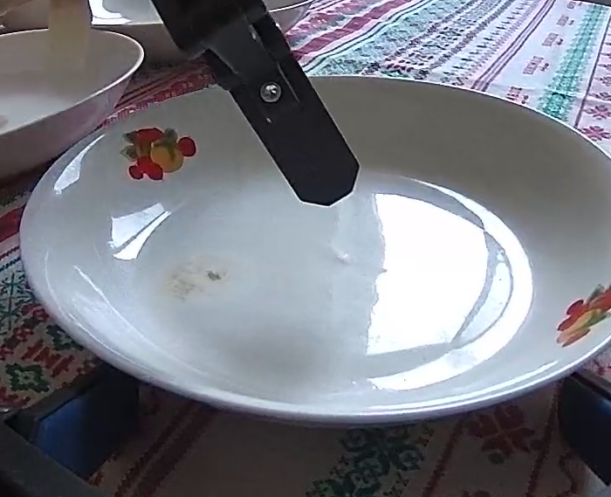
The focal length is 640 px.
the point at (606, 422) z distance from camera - 104 mm
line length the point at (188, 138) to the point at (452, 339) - 117 mm
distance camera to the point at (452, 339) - 155 mm
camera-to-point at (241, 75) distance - 154 mm
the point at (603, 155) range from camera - 175 mm
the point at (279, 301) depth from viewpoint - 171 mm
